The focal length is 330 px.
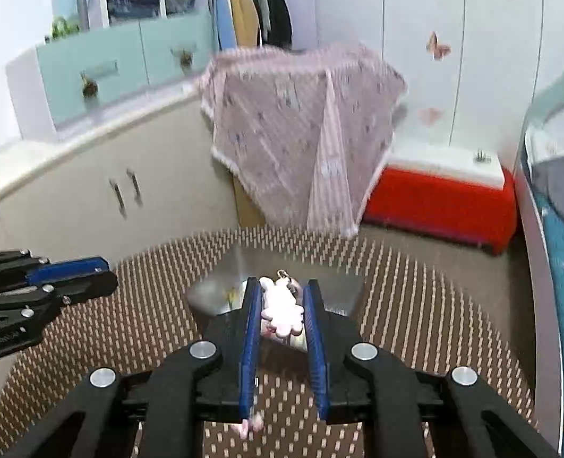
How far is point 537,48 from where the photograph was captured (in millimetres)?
983

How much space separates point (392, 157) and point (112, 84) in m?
1.17

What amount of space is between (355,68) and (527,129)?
36.48 inches

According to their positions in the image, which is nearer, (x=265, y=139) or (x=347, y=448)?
(x=347, y=448)

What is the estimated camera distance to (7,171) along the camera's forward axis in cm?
64.3

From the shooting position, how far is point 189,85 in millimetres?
1097

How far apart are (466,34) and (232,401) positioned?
5.449ft

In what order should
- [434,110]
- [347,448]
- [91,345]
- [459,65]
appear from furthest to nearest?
[434,110] > [459,65] > [91,345] > [347,448]

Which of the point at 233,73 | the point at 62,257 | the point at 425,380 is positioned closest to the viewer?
the point at 425,380

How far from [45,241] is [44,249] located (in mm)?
23

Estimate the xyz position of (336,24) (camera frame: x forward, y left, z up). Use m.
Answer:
(1.398, -0.279, 1.021)

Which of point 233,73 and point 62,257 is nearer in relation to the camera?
point 62,257

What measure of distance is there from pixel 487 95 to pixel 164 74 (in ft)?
4.67

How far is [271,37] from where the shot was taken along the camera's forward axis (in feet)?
4.35

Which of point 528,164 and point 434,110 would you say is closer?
point 528,164

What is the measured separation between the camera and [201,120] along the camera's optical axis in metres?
1.10

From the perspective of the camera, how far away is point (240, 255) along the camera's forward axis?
13.59 inches

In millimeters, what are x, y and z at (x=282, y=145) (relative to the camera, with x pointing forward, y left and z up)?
(1092, -3, 283)

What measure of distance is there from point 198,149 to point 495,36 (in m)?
1.41

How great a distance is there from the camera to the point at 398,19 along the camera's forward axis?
125.6cm

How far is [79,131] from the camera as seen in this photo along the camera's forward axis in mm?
797

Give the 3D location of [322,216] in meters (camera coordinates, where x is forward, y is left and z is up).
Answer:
(1.055, -0.129, 0.039)

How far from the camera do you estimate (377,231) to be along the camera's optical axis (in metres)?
1.58
